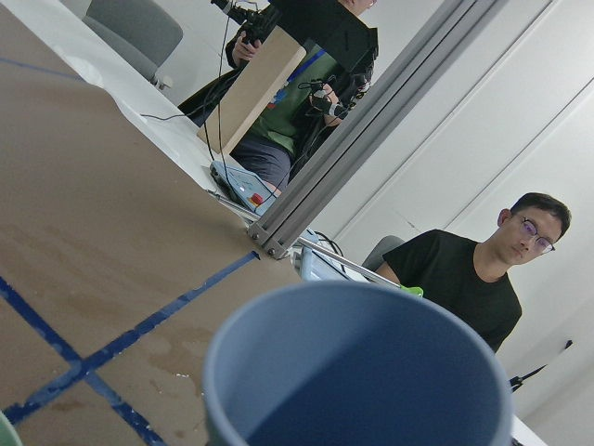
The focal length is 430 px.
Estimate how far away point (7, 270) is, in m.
0.289
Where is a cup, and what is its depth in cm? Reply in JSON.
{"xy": [352, 372], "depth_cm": 15.9}
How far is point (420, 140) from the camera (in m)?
2.411
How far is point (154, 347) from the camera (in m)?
0.329
